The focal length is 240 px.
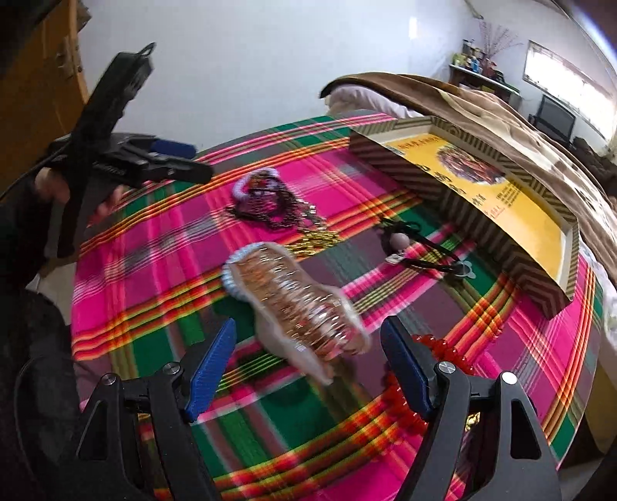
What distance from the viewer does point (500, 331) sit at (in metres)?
0.14

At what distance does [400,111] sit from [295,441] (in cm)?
76.0

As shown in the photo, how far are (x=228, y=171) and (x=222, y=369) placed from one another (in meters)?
0.26

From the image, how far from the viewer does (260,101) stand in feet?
3.78

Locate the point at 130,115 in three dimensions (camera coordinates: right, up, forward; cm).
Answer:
(-91.2, 74.3, 80.5)

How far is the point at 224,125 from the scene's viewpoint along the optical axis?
1.15m

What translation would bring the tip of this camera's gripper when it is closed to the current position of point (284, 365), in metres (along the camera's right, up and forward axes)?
(-0.014, -0.029, 0.006)

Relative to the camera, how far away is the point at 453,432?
4.1 cm

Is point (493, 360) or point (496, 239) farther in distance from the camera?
point (496, 239)

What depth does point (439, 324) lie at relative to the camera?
14.7 centimetres

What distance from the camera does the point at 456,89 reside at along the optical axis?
69.6 cm

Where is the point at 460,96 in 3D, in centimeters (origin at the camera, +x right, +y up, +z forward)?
(68.2, 71.8, 69.1)

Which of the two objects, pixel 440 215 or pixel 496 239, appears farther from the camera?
pixel 440 215

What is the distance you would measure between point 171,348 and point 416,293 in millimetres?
184

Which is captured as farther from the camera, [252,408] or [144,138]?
[144,138]

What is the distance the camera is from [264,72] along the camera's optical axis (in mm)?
1021

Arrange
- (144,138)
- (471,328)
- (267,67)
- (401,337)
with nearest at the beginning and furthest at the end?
(401,337), (471,328), (144,138), (267,67)

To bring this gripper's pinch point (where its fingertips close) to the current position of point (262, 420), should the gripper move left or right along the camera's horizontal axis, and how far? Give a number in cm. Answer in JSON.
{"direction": "left", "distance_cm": 2.7}

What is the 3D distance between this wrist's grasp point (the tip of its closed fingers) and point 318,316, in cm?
1.2

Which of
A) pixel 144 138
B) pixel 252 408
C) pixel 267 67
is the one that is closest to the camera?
pixel 252 408

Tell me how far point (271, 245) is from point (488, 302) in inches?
7.29

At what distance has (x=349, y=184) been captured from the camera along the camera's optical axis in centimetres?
25.0

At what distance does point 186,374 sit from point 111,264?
207 millimetres

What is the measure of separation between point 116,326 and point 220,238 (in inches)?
4.99

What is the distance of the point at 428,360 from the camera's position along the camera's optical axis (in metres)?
0.08

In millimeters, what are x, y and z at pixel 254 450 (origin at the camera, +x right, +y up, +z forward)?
(-30, -110, 101)

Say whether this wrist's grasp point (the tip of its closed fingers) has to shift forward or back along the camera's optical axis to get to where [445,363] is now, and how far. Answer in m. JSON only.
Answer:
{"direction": "back", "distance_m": 0.058}
